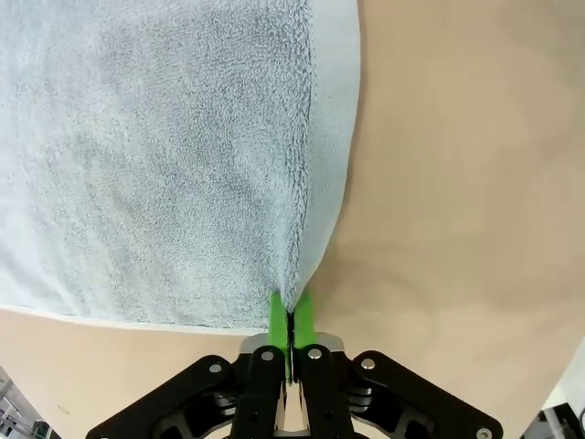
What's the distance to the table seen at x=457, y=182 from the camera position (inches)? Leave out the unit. 5.0
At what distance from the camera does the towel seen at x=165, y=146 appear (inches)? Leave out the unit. 5.3
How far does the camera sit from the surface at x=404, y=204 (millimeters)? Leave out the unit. 134
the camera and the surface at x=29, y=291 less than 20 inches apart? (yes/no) Yes.
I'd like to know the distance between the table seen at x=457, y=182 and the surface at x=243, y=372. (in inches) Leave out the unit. 4.4
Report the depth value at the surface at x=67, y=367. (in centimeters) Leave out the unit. 23.1
